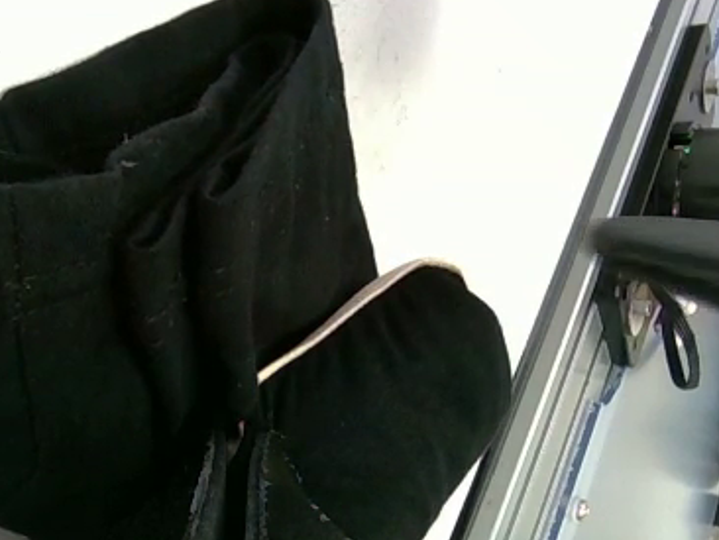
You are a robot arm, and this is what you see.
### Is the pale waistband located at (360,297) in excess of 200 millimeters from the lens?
no

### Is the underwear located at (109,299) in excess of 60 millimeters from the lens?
yes

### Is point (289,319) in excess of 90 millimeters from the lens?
yes

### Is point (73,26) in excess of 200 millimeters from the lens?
no

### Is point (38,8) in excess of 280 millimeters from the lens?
no

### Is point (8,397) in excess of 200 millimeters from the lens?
no

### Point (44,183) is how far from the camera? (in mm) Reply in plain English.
Depth: 99 millimeters.

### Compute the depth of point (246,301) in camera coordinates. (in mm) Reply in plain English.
Roughly 131 millimeters.

